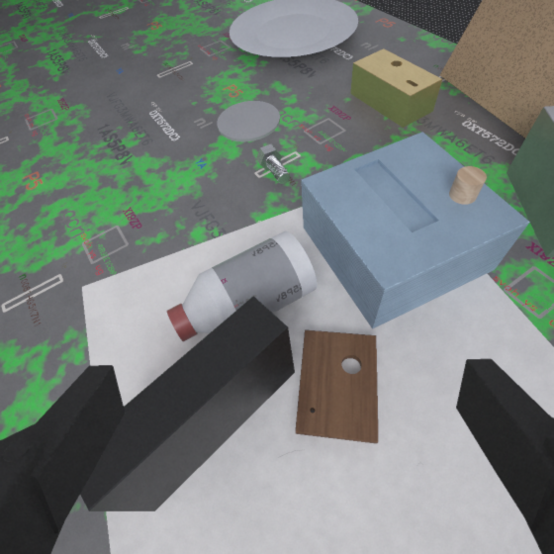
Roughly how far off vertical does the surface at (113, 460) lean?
90°.
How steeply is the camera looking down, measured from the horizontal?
57°.
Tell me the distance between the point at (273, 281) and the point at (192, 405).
11.9 cm.
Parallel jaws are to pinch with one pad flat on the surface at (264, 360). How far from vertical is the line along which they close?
90°.
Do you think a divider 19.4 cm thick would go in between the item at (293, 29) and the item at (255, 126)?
Nope.
